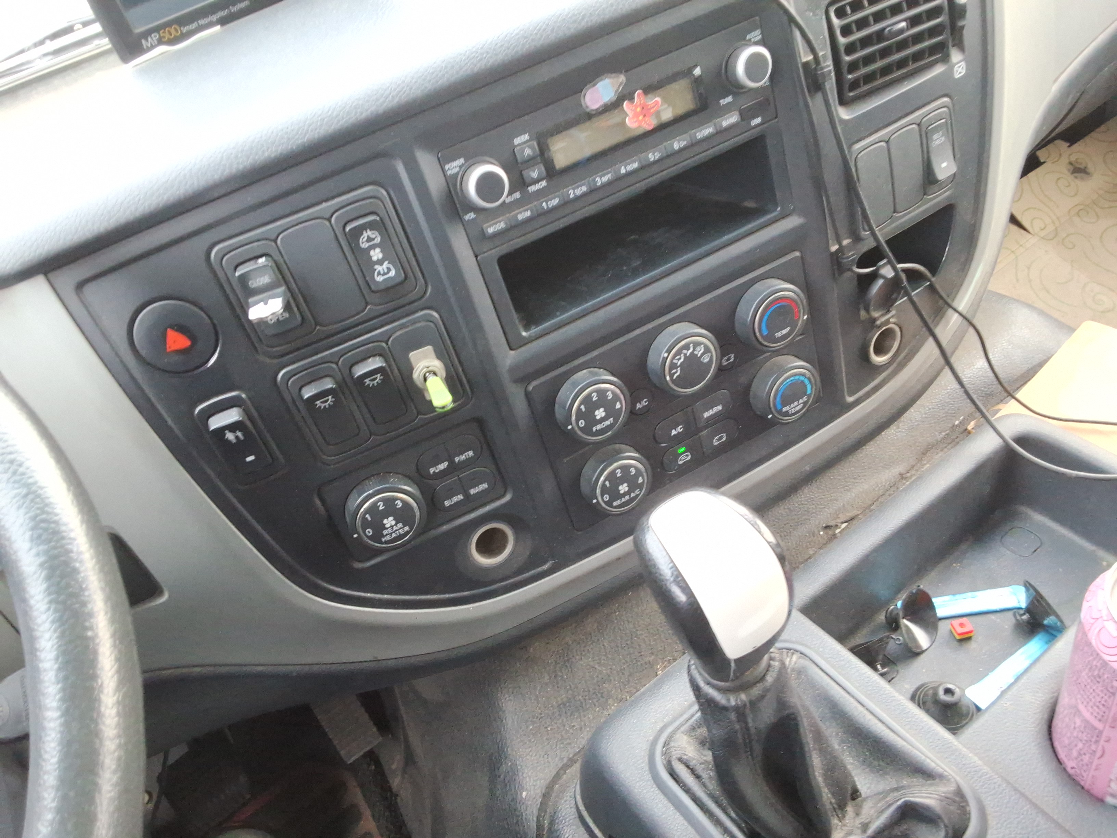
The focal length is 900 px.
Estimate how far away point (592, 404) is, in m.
0.50
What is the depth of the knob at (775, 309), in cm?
53.4
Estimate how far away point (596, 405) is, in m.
0.50
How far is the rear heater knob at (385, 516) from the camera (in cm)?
48.3
